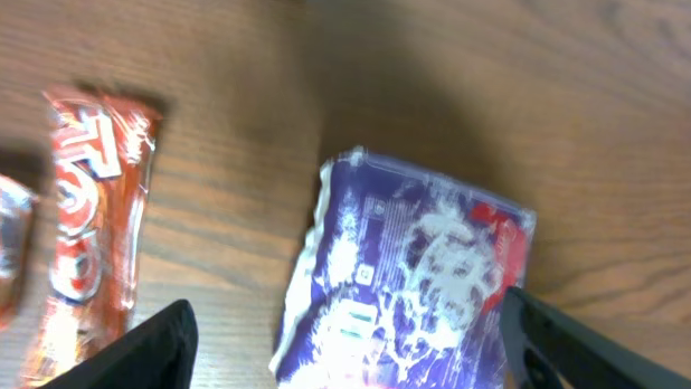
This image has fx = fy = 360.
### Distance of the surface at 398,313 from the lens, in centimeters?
17.9 cm.

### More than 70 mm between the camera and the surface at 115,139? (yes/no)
Yes.

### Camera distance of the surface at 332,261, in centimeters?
17.4 cm.

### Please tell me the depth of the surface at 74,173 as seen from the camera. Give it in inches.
6.4 in.

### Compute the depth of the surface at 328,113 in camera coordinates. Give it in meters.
0.239 m.

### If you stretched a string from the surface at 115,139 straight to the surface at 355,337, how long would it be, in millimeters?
148 mm.

